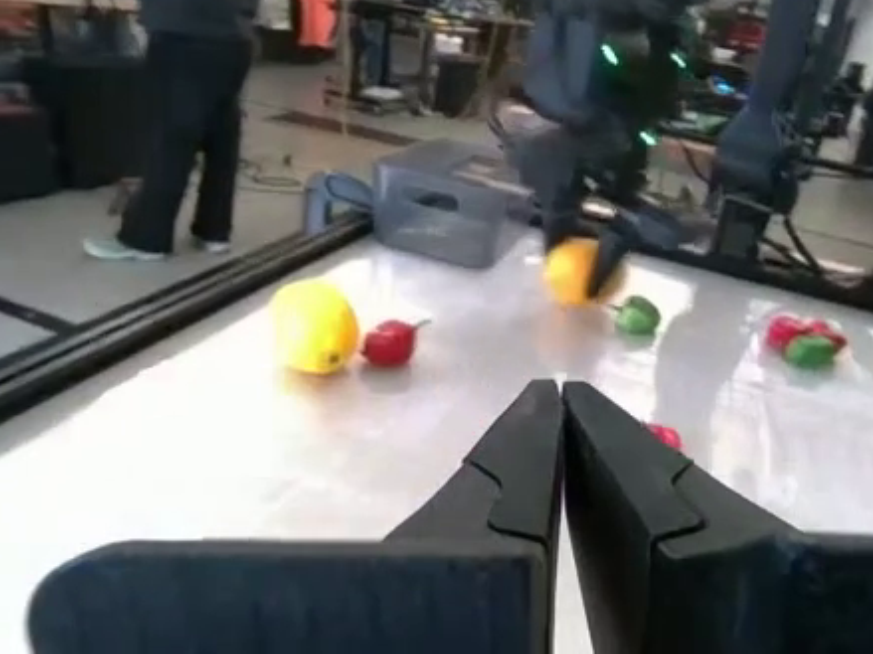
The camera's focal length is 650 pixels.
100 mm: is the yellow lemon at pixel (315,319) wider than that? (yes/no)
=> No
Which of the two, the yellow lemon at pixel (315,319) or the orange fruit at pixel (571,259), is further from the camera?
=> The orange fruit, it's more distant.
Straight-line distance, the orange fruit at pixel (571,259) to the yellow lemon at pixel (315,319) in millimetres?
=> They're about 240 mm apart.
